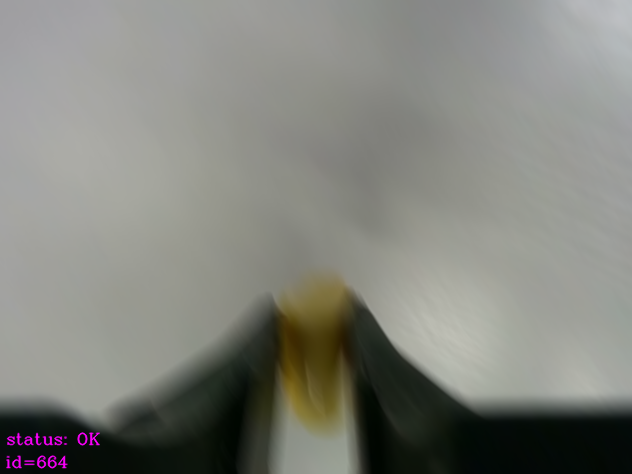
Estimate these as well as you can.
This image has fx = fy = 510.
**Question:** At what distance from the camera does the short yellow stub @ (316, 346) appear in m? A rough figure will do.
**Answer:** approx. 0.11 metres

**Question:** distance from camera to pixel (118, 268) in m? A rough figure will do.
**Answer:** approx. 0.25 metres

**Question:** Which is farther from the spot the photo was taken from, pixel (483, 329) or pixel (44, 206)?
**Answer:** pixel (44, 206)

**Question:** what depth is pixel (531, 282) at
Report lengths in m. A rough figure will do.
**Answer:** approx. 0.19 metres

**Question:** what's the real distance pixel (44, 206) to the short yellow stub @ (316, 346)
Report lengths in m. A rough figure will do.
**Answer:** approx. 0.20 metres

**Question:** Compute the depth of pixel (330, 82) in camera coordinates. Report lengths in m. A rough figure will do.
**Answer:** approx. 0.20 metres

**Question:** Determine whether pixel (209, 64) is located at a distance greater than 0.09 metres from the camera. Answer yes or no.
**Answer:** yes

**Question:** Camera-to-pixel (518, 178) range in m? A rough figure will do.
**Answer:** approx. 0.18 metres

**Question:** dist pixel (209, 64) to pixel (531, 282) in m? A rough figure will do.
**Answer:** approx. 0.15 metres

